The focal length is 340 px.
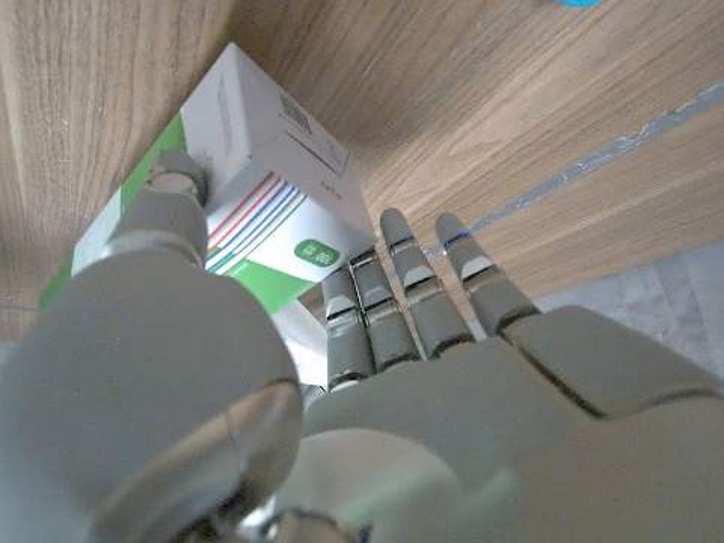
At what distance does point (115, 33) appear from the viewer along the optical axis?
17.2cm

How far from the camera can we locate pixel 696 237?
39.4cm

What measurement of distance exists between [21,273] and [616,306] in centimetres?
74.9

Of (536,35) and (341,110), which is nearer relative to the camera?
(536,35)

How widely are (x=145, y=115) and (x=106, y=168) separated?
0.226ft

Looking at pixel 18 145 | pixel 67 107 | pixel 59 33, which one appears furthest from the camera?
pixel 18 145

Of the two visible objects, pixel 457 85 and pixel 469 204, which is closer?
pixel 457 85

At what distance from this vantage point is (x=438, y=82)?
20.6cm

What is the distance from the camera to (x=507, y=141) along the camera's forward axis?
251 millimetres

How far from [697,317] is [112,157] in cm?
60.3

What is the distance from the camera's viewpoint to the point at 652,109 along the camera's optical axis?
234 millimetres

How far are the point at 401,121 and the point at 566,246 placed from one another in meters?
0.278

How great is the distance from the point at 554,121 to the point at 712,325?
33.5 cm

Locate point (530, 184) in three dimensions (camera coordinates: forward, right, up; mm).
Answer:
(296, 145, 68)

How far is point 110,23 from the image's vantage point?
167 millimetres

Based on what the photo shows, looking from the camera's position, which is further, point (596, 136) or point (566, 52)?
point (596, 136)

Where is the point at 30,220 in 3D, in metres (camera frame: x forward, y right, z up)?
(0.299, -0.303, 0.042)

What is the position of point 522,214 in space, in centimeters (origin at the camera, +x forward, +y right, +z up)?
(33.5, 15.7, 5.1)

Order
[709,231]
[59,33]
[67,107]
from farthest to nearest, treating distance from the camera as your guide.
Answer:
[709,231] → [67,107] → [59,33]

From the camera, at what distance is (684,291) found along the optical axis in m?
0.413

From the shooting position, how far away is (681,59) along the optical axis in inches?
8.02

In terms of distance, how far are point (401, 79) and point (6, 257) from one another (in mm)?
440

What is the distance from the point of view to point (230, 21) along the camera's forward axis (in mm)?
170
